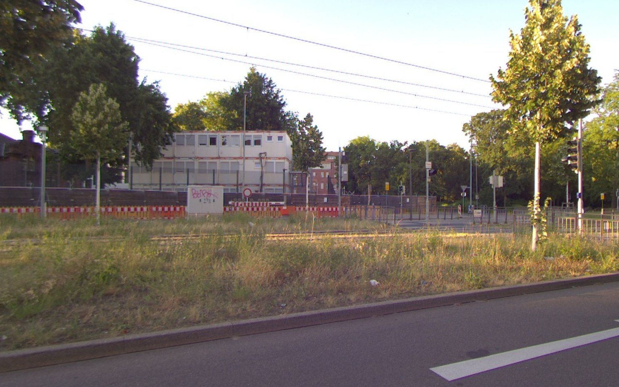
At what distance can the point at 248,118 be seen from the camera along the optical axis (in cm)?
5345

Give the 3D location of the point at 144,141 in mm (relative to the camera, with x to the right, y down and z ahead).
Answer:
(-14963, -4518, 37946)

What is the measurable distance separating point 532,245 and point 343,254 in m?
4.53

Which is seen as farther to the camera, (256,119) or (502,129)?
(256,119)

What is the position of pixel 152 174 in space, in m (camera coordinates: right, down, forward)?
(-16.97, -2.02, 45.27)

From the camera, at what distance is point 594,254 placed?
8111 mm

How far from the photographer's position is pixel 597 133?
59253 millimetres

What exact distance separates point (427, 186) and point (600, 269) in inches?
1738

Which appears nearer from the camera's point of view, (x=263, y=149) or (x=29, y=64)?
(x=29, y=64)

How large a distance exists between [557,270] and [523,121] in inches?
165

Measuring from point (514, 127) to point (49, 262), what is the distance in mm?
10267

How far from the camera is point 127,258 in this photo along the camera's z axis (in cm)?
754

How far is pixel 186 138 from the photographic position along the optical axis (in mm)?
45105

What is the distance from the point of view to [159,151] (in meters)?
41.7

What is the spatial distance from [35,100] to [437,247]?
3559 cm

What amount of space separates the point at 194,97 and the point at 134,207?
46.1m

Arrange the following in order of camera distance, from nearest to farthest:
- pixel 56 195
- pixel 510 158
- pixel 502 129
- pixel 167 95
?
pixel 502 129, pixel 56 195, pixel 167 95, pixel 510 158

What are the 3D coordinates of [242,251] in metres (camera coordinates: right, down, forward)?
(-1.14, 0.96, 7.10)

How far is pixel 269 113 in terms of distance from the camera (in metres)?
54.9

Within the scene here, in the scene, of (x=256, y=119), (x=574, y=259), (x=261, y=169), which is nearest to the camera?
(x=574, y=259)

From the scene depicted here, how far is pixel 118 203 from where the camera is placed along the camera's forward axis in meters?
28.8

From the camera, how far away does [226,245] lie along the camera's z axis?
348 inches

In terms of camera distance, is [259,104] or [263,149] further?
[259,104]
